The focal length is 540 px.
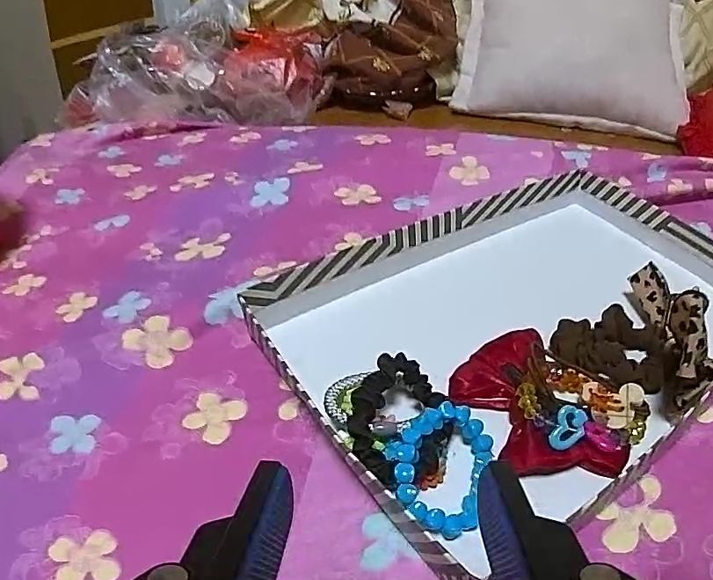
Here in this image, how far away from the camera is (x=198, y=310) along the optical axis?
35.0 cm

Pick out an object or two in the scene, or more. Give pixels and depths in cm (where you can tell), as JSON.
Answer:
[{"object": "pink floral bedspread", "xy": [106, 361], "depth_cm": 32.6}, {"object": "leopard-print bow", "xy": [673, 317], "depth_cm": 25.4}, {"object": "brown scrunchie", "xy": [607, 348], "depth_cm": 29.2}, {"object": "blue bead bracelet", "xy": [432, 468]}, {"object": "red satin bow", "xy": [492, 372], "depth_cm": 29.3}]

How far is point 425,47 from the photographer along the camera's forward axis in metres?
0.80

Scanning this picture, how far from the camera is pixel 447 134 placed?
64.6 centimetres

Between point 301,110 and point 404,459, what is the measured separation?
641 mm

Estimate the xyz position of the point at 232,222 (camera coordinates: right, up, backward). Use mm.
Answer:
(-114, 63, -488)

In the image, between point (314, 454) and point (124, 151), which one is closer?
point (314, 454)

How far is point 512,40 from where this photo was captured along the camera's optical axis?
0.81m

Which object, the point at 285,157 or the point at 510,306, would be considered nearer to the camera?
the point at 510,306

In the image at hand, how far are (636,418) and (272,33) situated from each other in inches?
34.24

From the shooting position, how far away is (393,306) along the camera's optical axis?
0.36m

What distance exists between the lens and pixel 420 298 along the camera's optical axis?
14.54 inches

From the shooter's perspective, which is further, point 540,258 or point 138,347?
point 540,258

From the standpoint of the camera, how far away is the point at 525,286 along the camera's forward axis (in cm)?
37.5

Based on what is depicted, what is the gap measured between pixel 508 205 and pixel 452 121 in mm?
435

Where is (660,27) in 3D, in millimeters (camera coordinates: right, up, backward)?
(537, 490, -784)

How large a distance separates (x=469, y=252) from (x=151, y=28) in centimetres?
84.4

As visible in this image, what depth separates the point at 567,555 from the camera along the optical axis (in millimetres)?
78
